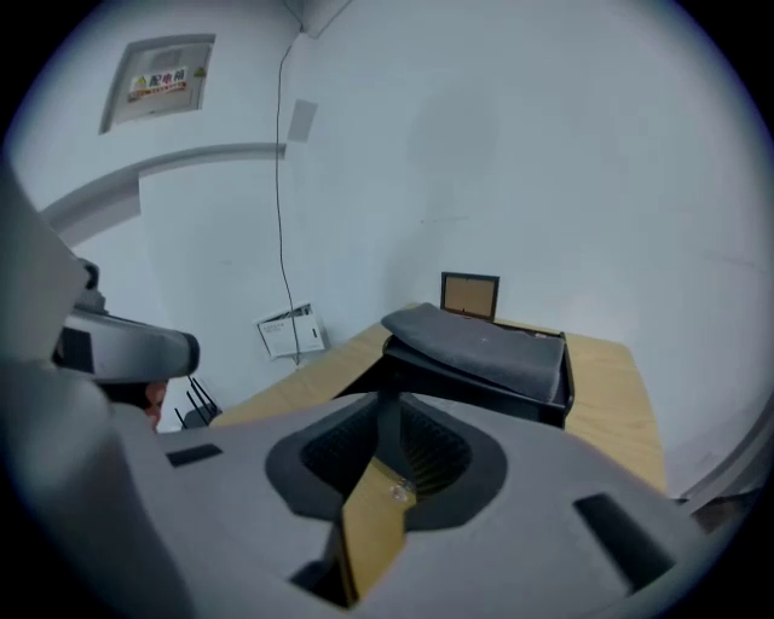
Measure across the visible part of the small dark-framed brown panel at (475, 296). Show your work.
Real span: about 14.4 cm
Edge pixels: (441, 294), (497, 298)
Span in pixels = sqrt((497 - 441)^2 + (298 - 294)^2) = 56 px
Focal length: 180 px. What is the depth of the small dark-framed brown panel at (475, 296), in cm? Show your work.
Distance from the camera = focal length * real span / span in pixels = 180 * 14.4 / 56 = 46.3 cm
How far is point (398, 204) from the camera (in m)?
0.499
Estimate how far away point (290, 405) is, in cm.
26.0
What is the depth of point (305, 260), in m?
0.880
